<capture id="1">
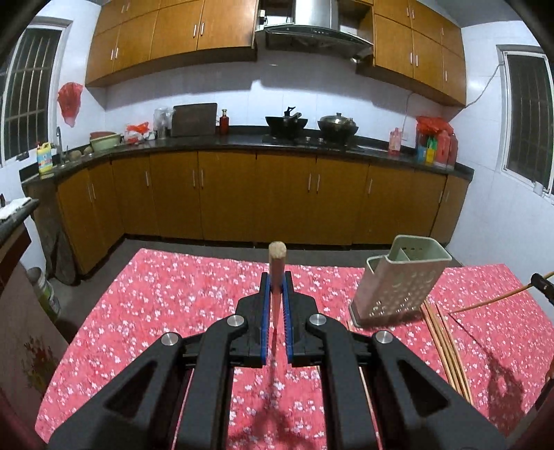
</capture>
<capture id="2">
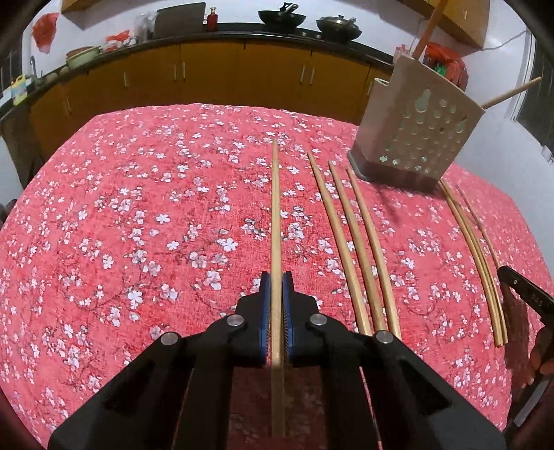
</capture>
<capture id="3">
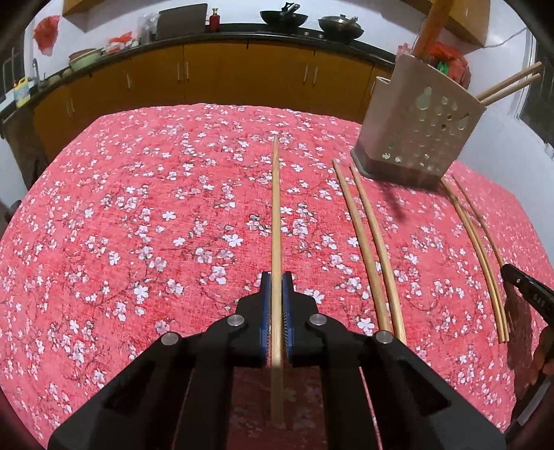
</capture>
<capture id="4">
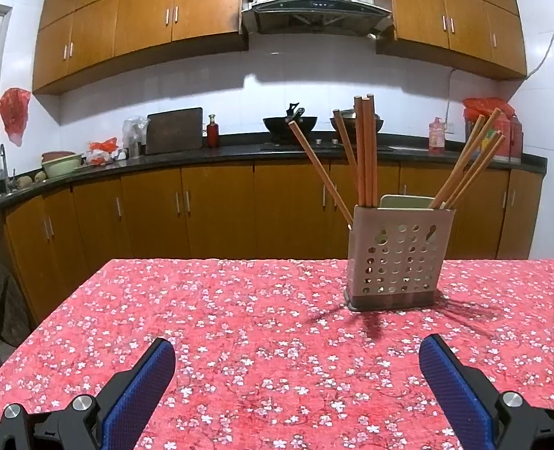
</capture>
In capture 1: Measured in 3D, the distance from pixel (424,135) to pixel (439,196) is 66 centimetres.
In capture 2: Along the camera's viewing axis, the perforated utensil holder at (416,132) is 17 centimetres out.
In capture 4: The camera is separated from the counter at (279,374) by 27 centimetres.
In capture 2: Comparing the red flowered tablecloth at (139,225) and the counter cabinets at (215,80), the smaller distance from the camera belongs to the red flowered tablecloth.
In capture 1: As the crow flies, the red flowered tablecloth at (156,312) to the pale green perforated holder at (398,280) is 38 centimetres.
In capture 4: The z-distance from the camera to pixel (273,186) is 147 centimetres.
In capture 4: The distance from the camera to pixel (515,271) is 44 centimetres.
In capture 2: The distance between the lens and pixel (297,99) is 115 centimetres.
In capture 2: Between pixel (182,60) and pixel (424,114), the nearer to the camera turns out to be pixel (424,114).
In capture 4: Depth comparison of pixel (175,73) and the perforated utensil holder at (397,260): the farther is pixel (175,73).
